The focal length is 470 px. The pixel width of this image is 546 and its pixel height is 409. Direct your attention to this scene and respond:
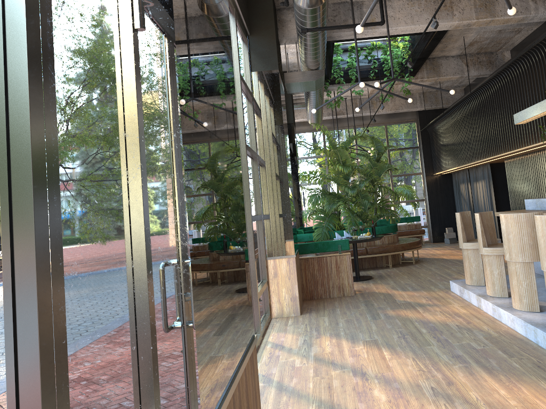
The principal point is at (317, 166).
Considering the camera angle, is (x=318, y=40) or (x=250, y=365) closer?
(x=250, y=365)

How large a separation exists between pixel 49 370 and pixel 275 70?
549 centimetres

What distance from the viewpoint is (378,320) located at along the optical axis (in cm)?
549

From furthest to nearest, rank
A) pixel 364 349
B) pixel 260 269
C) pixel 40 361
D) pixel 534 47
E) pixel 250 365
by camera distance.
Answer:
1. pixel 534 47
2. pixel 260 269
3. pixel 364 349
4. pixel 250 365
5. pixel 40 361

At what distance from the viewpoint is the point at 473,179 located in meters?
12.3

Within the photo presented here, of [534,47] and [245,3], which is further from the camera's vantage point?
[534,47]

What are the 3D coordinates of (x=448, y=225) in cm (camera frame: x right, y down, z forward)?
(391, 175, 1419)

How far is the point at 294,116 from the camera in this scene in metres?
10.9

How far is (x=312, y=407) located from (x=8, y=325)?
99.8 inches

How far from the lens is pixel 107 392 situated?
4.14ft

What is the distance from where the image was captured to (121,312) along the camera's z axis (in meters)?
1.28

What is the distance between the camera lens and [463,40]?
31.3ft

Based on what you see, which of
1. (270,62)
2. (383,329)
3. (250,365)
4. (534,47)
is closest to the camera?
(250,365)

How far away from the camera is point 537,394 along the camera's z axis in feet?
10.2

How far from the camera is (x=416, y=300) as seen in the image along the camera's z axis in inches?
250

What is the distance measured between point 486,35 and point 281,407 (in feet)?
27.1

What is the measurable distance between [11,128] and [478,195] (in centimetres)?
1186

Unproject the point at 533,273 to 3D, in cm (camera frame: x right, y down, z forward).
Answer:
(211, 105, 464)

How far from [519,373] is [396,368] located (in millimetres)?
926

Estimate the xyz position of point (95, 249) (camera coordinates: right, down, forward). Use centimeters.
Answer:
(-61, 23, 129)

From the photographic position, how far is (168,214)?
51.2 inches

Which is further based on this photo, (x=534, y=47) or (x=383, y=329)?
(x=534, y=47)

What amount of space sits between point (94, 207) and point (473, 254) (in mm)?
5710
